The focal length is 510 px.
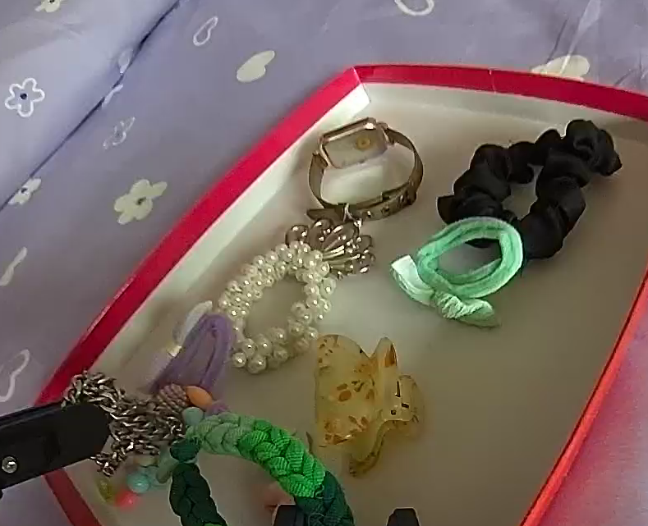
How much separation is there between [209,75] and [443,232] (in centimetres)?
33.7

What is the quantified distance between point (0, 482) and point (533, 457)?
0.161 meters

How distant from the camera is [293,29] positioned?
41.9cm

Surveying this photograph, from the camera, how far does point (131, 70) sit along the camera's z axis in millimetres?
561

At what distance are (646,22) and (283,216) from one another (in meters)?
0.266

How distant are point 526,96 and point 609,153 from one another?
76 mm

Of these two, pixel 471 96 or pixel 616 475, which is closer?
pixel 616 475

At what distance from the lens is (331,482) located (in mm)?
118

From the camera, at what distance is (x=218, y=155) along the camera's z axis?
1.135 feet

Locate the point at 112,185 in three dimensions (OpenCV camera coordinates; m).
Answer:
(-0.170, -0.071, 0.390)

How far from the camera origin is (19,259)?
0.386 m

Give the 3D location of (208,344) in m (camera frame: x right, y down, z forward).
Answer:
(-0.048, 0.032, 0.203)

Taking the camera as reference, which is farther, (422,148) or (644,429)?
(422,148)

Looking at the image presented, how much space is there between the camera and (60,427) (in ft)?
0.470

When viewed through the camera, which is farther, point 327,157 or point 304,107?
point 304,107

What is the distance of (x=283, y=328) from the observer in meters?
0.204

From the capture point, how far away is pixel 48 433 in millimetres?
138

